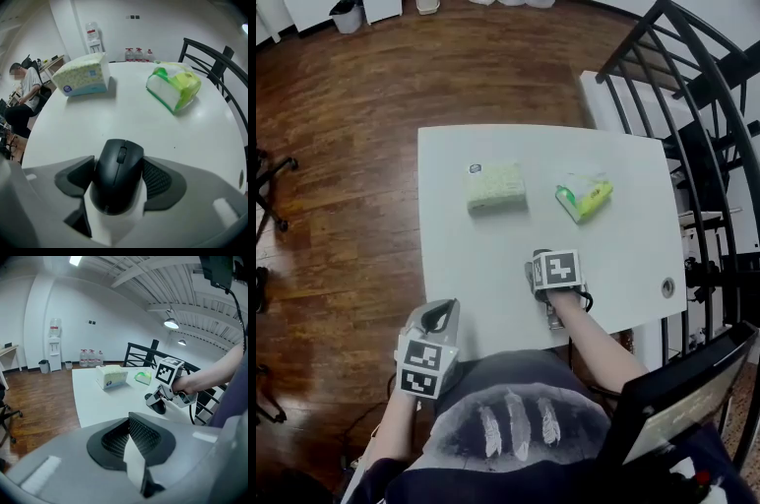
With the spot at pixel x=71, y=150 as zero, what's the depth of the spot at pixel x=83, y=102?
5.2 centimetres
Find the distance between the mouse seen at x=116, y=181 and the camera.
8.4 centimetres
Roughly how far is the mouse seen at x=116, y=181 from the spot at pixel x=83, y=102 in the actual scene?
18.4 centimetres
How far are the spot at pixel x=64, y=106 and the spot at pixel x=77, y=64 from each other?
12.1 centimetres
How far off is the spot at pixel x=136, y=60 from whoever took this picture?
168.3 centimetres
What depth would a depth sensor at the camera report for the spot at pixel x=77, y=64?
11.2 centimetres
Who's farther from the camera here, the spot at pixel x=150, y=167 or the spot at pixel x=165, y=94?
the spot at pixel x=165, y=94
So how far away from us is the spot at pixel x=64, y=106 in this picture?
16.7 centimetres
